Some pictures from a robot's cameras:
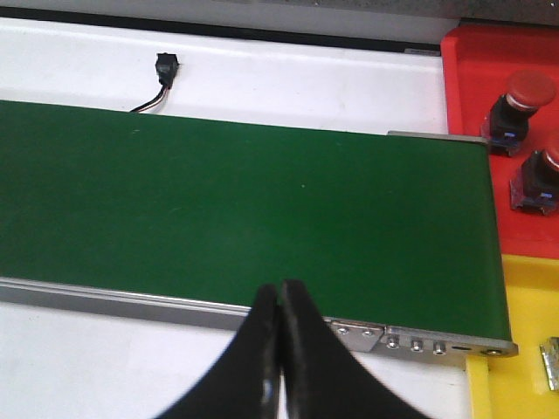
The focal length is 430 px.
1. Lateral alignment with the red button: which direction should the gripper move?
right
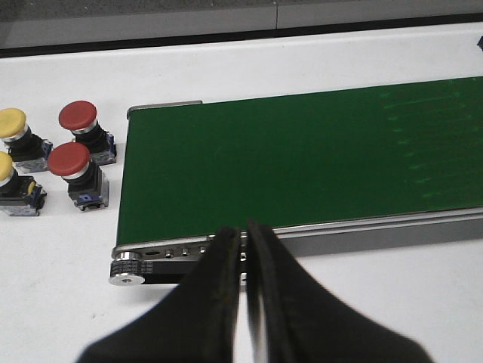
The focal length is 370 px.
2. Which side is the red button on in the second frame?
left
